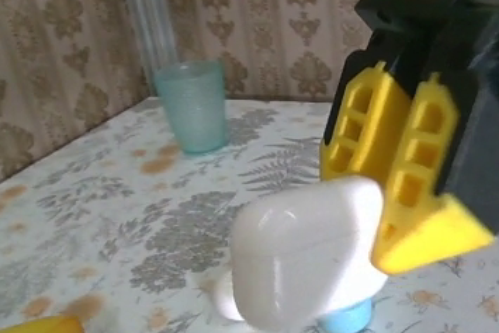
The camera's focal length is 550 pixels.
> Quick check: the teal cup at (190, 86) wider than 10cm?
no
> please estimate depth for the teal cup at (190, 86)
Maybe 61.2cm.
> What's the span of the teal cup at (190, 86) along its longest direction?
11.2cm end to end.
